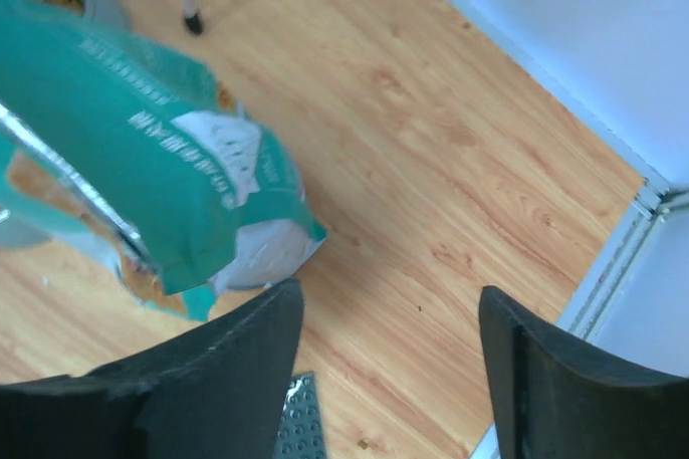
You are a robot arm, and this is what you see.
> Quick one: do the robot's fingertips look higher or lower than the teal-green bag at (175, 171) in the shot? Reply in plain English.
In the shot, the robot's fingertips appear lower than the teal-green bag at (175, 171).
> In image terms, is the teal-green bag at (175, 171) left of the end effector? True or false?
True
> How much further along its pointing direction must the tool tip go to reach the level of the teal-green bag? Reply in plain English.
5.9 centimeters ahead.
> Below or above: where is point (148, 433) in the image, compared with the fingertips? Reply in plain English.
In the image, point (148, 433) is below the fingertips.
